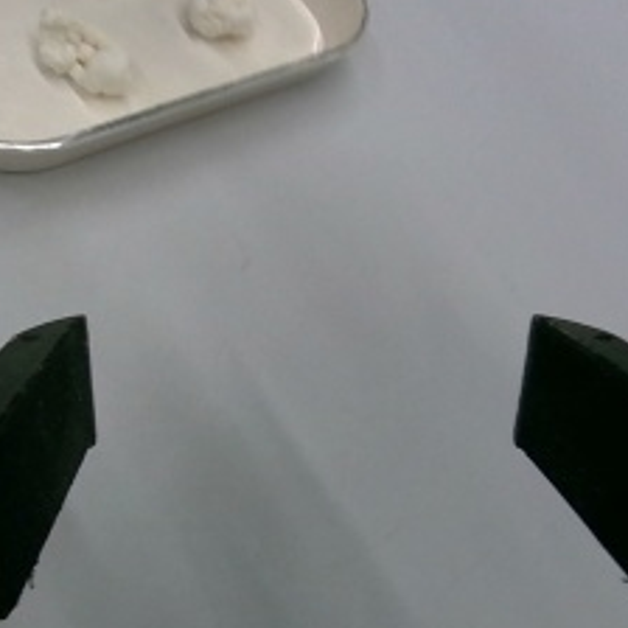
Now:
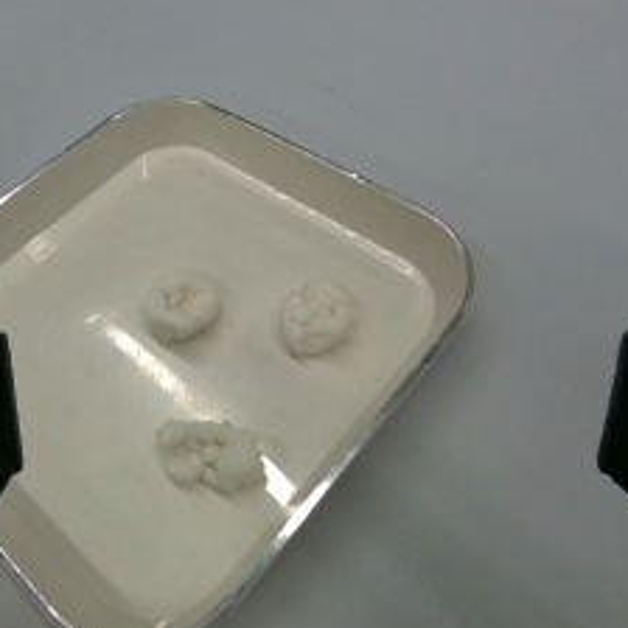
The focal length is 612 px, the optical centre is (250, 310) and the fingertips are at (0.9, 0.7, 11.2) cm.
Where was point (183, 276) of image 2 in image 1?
out of view
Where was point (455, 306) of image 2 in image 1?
[337, 42]
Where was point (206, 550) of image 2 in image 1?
[48, 126]
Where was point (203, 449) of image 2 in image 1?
[80, 44]
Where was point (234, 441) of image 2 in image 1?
[112, 48]
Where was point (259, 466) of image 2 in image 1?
[124, 82]
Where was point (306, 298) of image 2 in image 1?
out of view
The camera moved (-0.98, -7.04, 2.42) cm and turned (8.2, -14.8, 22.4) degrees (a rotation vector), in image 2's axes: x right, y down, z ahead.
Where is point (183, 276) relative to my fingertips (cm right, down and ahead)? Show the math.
Same point in image 1: out of view, so can't triangulate
Estimated depth ≈ 19.3 cm
Right of the camera = (x - centre x) × depth / focal length = (183 - 250) × 19.3 / 612 = -2.1 cm
Down from the camera = (y - centre y) × depth / focal length = (276 - 310) × 19.3 / 612 = -1.1 cm
Offset = (right, down, depth) - fingertips = (-2.1, -1.1, 19.3) - (0.9, 0.7, 11.2) = (-3.0, -1.8, 8.1) cm
Between the fingers? no
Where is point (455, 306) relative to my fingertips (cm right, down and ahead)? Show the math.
Same point in image 1: (337, 42)
Lens distortion: small
With the camera's turn undone = (337, 42) rotated by (-8.2, 14.8, -22.4) degrees = (399, 86)
Parallax in y = 86 - 306 = -220 px
Pixels from centre = 86 - 310 = -224 px
Depth = (focal length × move down - pixels from centre × move ahead) / parallax = (612 × (-7.04) - (-224) × 2.42) / (-220) = (-4308.48 - (-542.08)) / (-220) = -3766.4 / (-220) = 17.1 cm
Right of the camera = (x - centre x) × depth / focal length = (455 - 250) × 17.1 / 612 = 5.7 cm
Down from the camera = (y - centre y) × depth / focal length = (306 - 310) × 17.1 / 612 = -0.1 cm
Offset = (right, down, depth) - fingertips = (5.7, -0.1, 17.1) - (0.9, 0.7, 11.2) = (4.8, -0.8, 5.9) cm
Between the fingers? no
